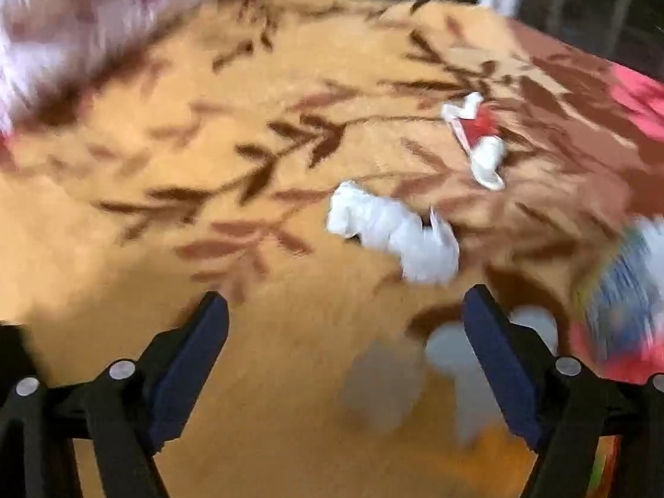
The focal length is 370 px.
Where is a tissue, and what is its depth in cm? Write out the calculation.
Pixel: (396, 231)
Edges: (335, 191), (458, 270)
Size in pixels = sqrt((458 - 335)^2 + (270 - 191)^2) = 146 px
Physical size ≈ 9.3 cm
Depth = focal length * physical size / size in pixels = 370 * 9.3 / 146 = 23.6 cm
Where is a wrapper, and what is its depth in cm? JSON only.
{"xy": [480, 139], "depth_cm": 25.7}
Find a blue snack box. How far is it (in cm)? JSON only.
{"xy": [641, 276], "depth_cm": 13.7}
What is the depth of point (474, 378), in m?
0.160
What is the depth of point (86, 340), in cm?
17.3
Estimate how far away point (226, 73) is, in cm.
38.5
